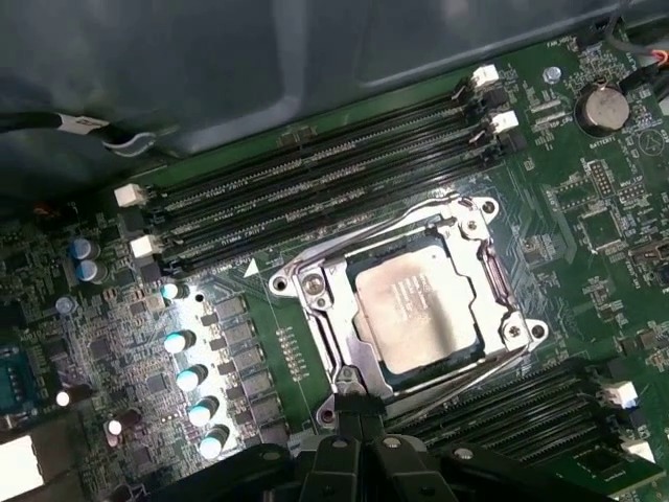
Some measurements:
**Depth estimate for point (391, 37), please. Round it.**
Point (391, 37) sits about 15 cm away.

**depth from camera for point (133, 338)
Round it.**
Somewhere near 17 cm.

**Depth estimate for point (464, 440), please. Round it.**
Depth: 17 cm.

